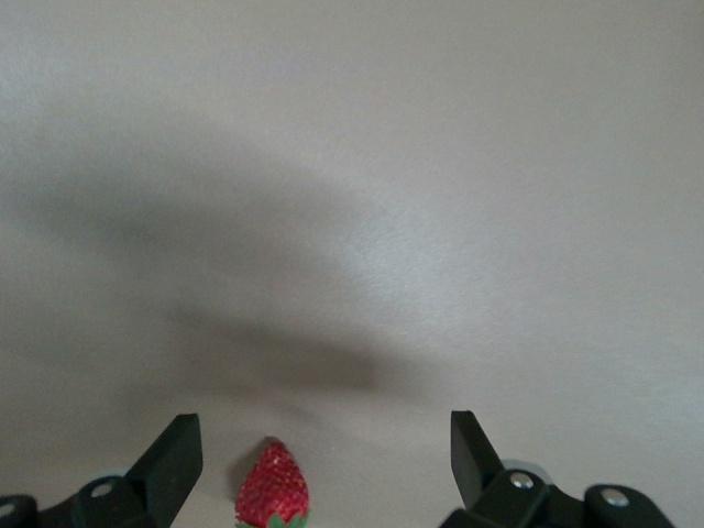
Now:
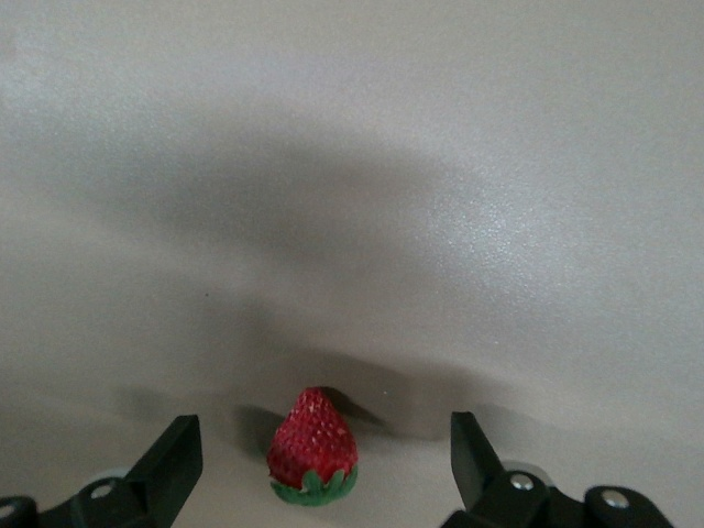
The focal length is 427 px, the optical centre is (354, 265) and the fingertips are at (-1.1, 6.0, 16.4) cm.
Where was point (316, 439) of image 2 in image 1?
[279, 487]
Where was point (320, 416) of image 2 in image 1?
[282, 468]
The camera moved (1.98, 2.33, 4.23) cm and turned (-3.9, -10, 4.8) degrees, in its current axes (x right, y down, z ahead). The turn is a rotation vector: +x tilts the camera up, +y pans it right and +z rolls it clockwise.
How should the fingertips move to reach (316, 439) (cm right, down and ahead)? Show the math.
Same point in image 1: (279, 487)
Lens distortion: small
Corrected for the turn = (279, 487) rotated by (3.9, 10, -4.8) degrees = (372, 451)
Shift in x = 372 - 316 = 56 px
Pixels from centre = 372 - 354 = 18 px
Depth = (focal length × move right - pixels from centre × move ahead) / shift = (427 × 1.98 - 18 × 4.23) / 56 = (845.46 - 76.14) / 56 = 769.32 / 56 = 13.7 cm
Right of the camera = (x - centre x) × depth / focal length = (316 - 354) × 13.7 / 427 = -1.2 cm
Down from the camera = (y - centre y) × depth / focal length = (439 - 265) × 13.7 / 427 = 5.6 cm
From the fingertips = (right, down, depth) - fingertips = (-1.2, 5.6, 13.7) - (-1.1, 6.0, 16.4) = (-0.1, -0.4, -2.7) cm
Would the fingertips close on that exact spot? maybe
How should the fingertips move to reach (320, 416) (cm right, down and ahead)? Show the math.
Same point in image 1: (282, 468)
Lens distortion: small
Corrected for the turn = (282, 468) rotated by (3.9, 10, -4.8) degrees = (373, 434)
Shift in x = 373 - 320 = 53 px
Pixels from centre = 373 - 354 = 19 px
Depth = (focal length × move right - pixels from centre × move ahead) / shift = (427 × 1.98 - 19 × 4.23) / 53 = (845.46 - 80.37) / 53 = 765.09 / 53 = 14.4 cm
Right of the camera = (x - centre x) × depth / focal length = (320 - 354) × 14.4 / 427 = -1.1 cm
Down from the camera = (y - centre y) × depth / focal length = (416 - 265) × 14.4 / 427 = 5.1 cm
From the fingertips = (right, down, depth) - fingertips = (-1.1, 5.1, 14.4) - (-1.1, 6.0, 16.4) = (0.0, -0.9, -2.0) cm
Would the fingertips close on that exact spot? maybe
